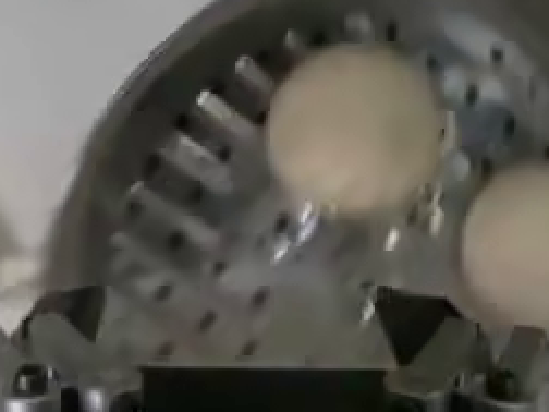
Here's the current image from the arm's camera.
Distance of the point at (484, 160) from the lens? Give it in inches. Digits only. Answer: 14.2
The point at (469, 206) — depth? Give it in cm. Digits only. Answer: 35.5
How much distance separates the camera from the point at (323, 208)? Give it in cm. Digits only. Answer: 33.0
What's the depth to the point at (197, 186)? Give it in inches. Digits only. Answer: 13.0
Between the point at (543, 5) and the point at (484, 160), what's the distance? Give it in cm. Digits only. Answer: 8.2
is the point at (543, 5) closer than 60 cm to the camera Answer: yep
